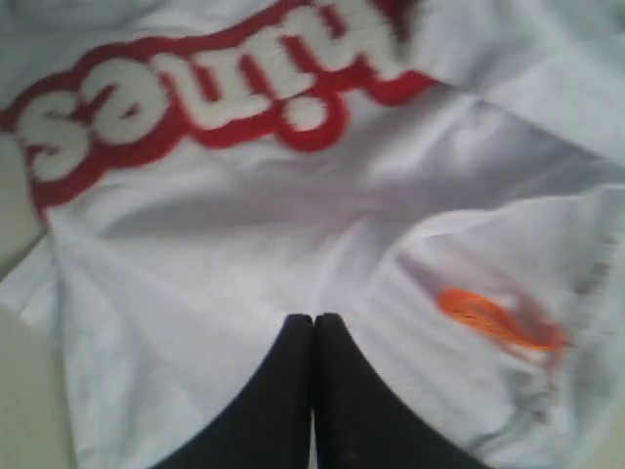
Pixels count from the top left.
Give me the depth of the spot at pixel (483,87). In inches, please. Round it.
8
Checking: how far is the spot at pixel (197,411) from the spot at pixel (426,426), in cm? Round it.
18
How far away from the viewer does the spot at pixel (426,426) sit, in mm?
72
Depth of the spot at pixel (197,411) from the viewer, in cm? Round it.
23
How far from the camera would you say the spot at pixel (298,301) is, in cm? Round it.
22
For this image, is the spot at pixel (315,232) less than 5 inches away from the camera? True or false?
false
